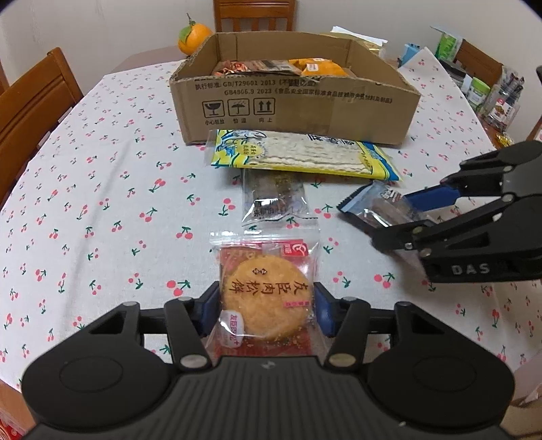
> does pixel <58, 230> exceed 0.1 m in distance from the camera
yep
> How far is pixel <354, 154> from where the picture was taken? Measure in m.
Close to 0.226 m.
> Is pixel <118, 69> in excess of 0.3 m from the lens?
yep
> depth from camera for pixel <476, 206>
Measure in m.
It's roughly 0.222 m from the lens.
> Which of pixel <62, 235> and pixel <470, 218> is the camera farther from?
Pixel <62, 235>, it's more distant.
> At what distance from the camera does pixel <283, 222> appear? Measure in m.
That's 0.197 m.
